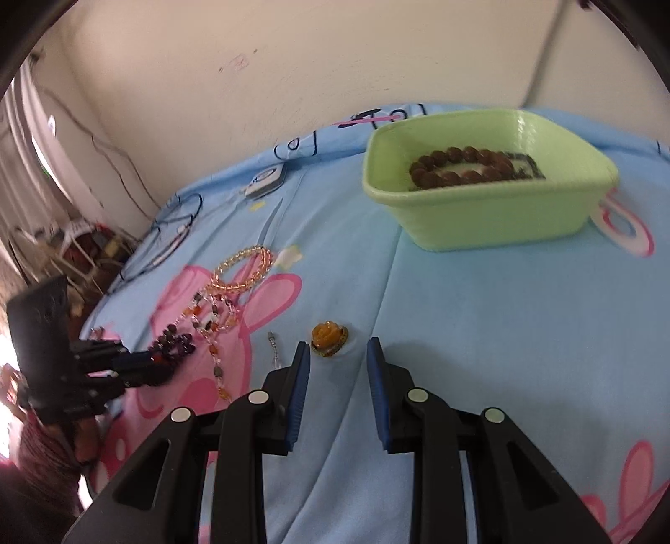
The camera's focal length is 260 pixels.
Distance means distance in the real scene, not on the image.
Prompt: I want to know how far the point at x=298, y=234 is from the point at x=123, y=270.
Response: Approx. 541 millimetres.

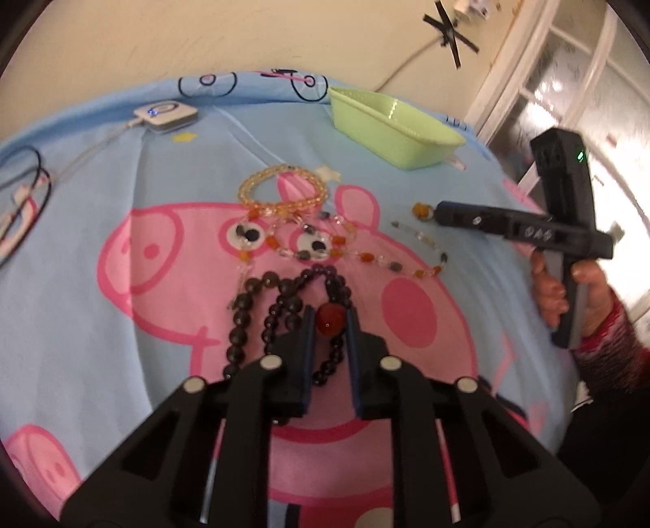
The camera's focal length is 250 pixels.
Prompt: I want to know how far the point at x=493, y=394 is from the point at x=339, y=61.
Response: Approx. 488 millimetres.

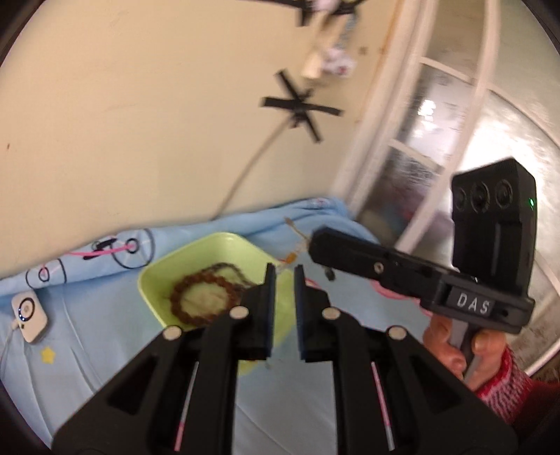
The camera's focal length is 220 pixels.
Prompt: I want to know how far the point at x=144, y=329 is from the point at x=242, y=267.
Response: Approx. 178 millimetres.

